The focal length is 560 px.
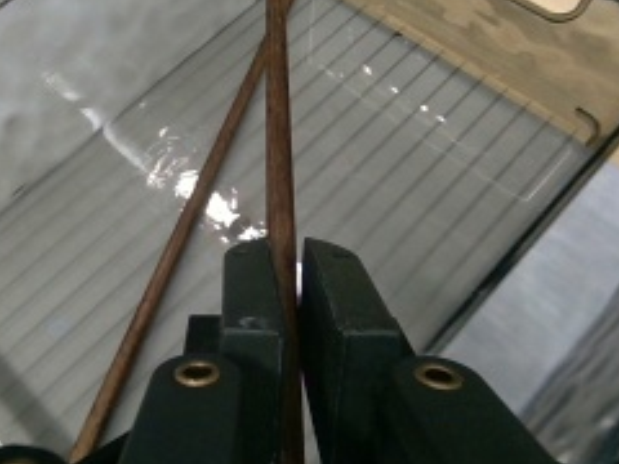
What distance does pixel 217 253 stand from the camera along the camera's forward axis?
20.2cm

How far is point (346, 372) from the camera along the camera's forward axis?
0.243 ft

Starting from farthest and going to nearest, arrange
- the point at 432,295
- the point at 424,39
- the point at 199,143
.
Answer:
the point at 424,39, the point at 199,143, the point at 432,295

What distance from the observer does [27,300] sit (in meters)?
0.191

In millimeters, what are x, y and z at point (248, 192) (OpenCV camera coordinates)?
(-24, -15, 213)

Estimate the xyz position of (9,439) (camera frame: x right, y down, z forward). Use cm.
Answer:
(-9.9, 6.9, 17.1)

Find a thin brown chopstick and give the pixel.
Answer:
[277, 88]

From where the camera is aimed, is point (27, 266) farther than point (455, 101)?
No

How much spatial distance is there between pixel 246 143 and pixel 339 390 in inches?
6.30

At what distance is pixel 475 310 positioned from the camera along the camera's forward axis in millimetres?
197

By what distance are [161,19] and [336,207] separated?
9.9 cm

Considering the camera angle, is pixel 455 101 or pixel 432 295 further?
pixel 455 101

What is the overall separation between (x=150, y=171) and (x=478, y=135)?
0.419 feet

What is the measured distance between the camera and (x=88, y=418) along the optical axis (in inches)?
6.74

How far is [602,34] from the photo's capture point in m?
0.208

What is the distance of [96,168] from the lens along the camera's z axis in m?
0.214

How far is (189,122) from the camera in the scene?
224mm
